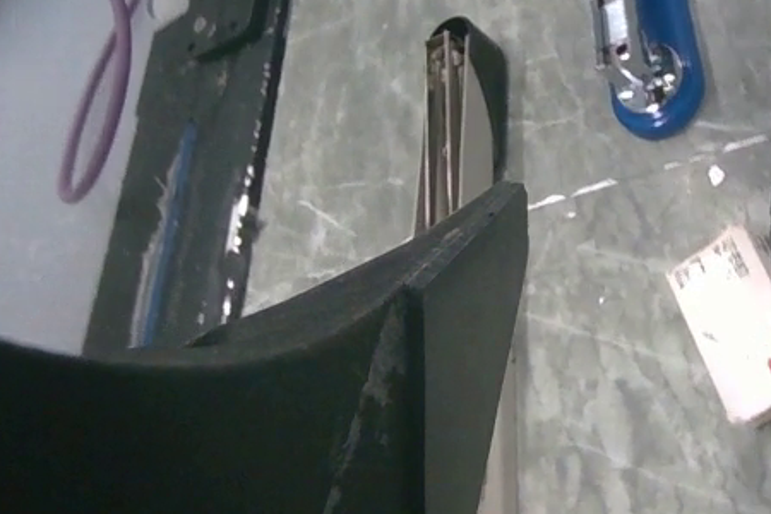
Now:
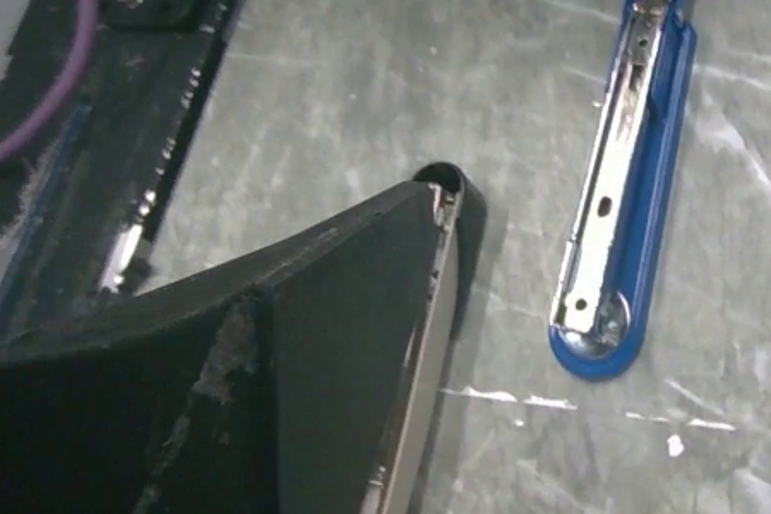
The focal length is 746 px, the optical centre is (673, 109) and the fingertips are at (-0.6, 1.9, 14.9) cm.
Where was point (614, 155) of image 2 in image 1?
out of view
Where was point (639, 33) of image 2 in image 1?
out of view
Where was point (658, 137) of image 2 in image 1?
out of view
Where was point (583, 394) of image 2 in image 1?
[621, 166]
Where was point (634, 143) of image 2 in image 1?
out of view
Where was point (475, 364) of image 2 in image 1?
[524, 183]
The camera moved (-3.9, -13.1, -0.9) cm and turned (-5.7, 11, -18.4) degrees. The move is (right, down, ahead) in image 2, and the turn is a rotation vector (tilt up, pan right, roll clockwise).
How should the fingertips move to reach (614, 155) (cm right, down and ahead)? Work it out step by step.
Match in image 1: out of view, so can't triangulate
Estimated depth: about 29.2 cm
Right of the camera = (x - centre x) * depth / focal length = (614 - 673) * 29.2 / 746 = -2.3 cm
Down from the camera = (y - centre y) * depth / focal length = (155 - 109) * 29.2 / 746 = 1.8 cm
Offset = (right, down, depth) - fingertips = (-2.3, 1.8, 29.2) - (-0.6, 1.9, 14.9) = (-1.7, -0.1, 14.3) cm
If I closed now, would that point be between the fingertips? no
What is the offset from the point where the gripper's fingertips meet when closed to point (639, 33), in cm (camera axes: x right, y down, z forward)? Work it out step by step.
Match in image 1: out of view, so can't triangulate
Estimated depth: about 31.1 cm
Right of the camera = (x - centre x) * depth / focal length = (639 - 673) * 31.1 / 746 = -1.4 cm
Down from the camera = (y - centre y) * depth / focal length = (33 - 109) * 31.1 / 746 = -3.2 cm
Offset = (right, down, depth) - fingertips = (-1.4, -3.2, 31.1) - (-0.6, 1.9, 14.9) = (-0.8, -5.1, 16.2) cm
If I closed now, would that point be between the fingertips? no
